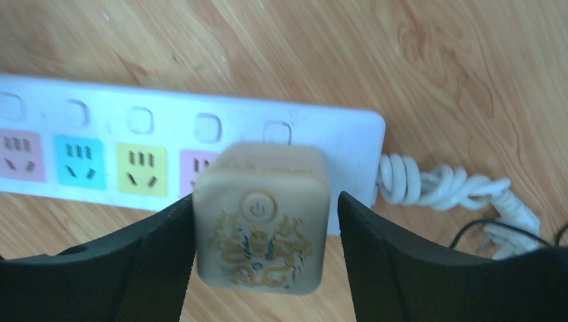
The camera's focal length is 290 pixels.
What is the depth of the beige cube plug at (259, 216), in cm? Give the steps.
True span ≈ 5.5 cm
Endpoints: (194, 212), (327, 221)
Span in the image = √((327 − 194)² + (221 − 212)²) = 133 px
Distance from the camera = focal length × true span / span in the image = 290 × 5.5 / 133 = 12.0 cm
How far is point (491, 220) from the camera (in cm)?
19.0
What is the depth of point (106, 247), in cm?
7.7
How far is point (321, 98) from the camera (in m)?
0.190
